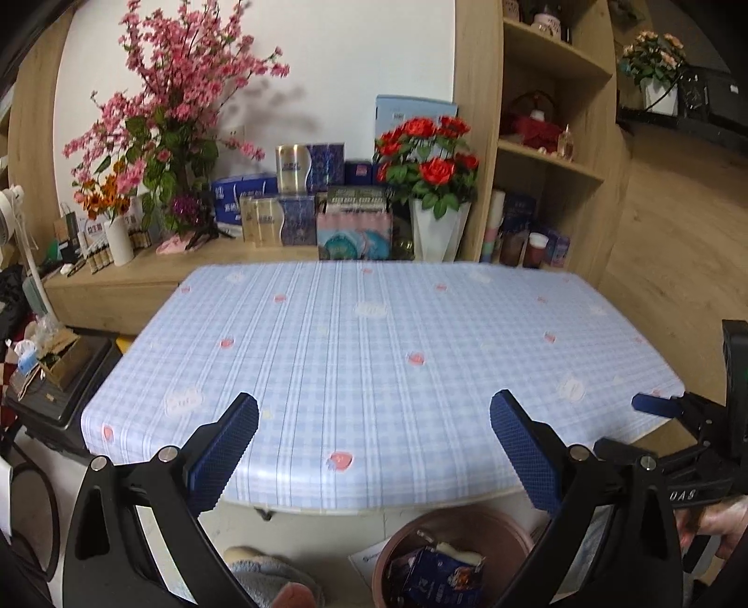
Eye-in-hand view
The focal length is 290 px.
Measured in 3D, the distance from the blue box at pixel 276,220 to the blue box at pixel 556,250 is 96 cm.
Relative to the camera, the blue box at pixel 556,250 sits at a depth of 85 cm.
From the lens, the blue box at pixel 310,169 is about 80 cm away.
